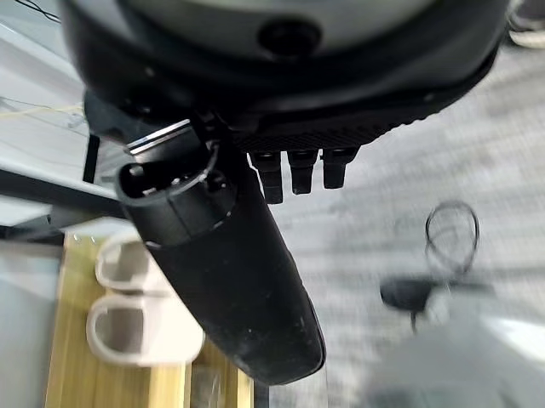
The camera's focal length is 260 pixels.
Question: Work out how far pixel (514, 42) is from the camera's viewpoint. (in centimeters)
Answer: It's roughly 53.3 centimeters from the lens.

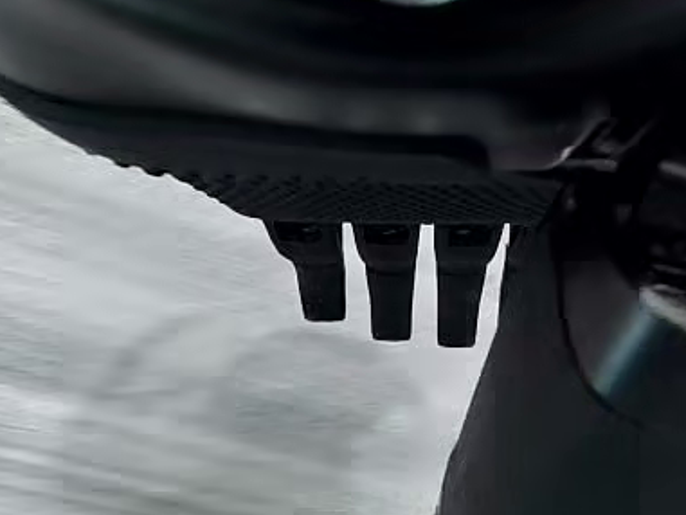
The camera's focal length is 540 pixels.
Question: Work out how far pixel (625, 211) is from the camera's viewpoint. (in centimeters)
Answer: It's roughly 5.6 centimeters from the lens.

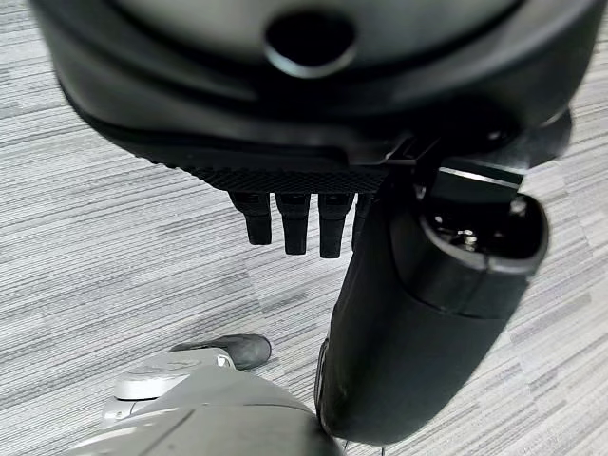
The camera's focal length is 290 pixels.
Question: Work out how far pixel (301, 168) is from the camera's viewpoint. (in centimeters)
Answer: It's roughly 6.2 centimeters from the lens.

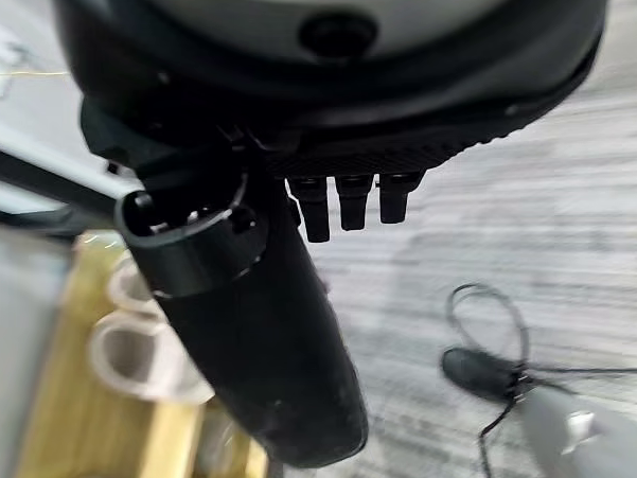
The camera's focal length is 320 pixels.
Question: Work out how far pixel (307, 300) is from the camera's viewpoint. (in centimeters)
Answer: It's roughly 7.6 centimeters from the lens.

